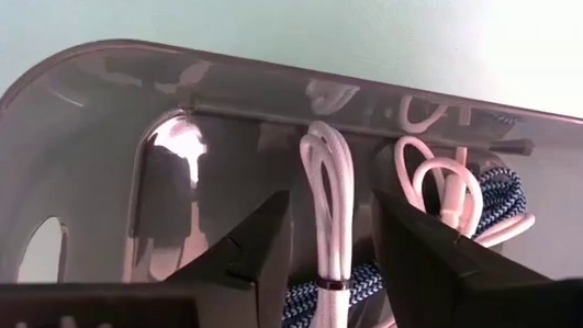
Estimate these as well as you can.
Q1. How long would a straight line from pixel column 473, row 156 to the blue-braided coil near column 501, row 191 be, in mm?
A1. I'd say 20 millimetres.

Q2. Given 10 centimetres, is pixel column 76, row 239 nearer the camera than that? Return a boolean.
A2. false

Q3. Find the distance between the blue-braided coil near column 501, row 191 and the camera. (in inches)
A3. The depth is 6.1 inches.

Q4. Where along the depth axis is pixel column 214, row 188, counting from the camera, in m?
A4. 0.145 metres.

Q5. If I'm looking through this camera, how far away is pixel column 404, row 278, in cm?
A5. 8.0 centimetres or so.

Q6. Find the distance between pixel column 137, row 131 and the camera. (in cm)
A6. About 13.7 centimetres.

